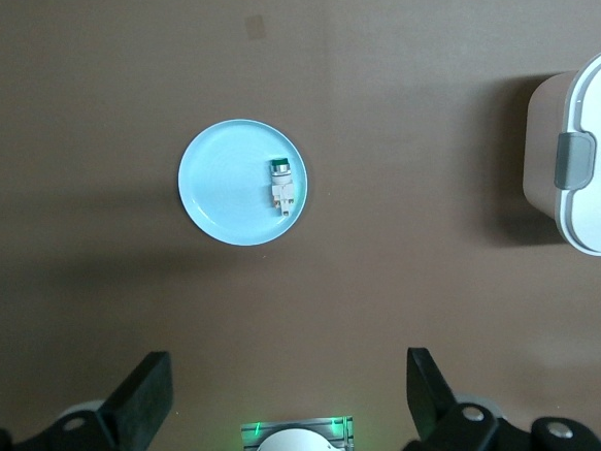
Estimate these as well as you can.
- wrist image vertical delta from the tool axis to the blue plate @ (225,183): up: 6.1cm
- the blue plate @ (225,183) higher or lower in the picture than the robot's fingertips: higher
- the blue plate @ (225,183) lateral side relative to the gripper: left
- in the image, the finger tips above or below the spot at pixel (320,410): above
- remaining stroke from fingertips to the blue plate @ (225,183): 42.8cm
